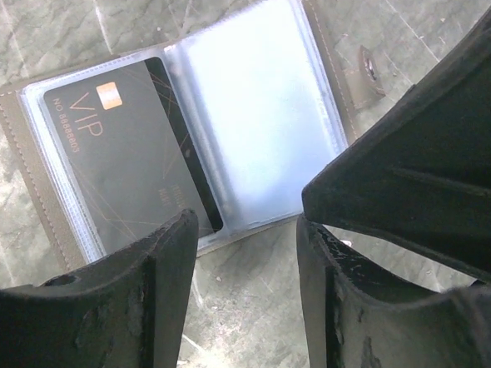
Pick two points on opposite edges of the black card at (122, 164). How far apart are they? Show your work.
Actual span: about 5.3 cm
Edges: (77, 181), (191, 139)
Apparent span = sqrt((191 - 77)^2 + (181 - 139)^2) = 121 px
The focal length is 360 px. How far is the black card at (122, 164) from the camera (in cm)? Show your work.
Distance = focal length * actual span / apparent span = 360 * 5.3 / 121 = 15.8 cm
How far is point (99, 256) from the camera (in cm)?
16.4
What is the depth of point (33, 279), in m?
0.166
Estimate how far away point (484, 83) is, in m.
0.075
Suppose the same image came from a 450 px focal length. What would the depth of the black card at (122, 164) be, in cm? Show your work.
Distance = focal length * actual span / apparent span = 450 * 5.3 / 121 = 19.7 cm
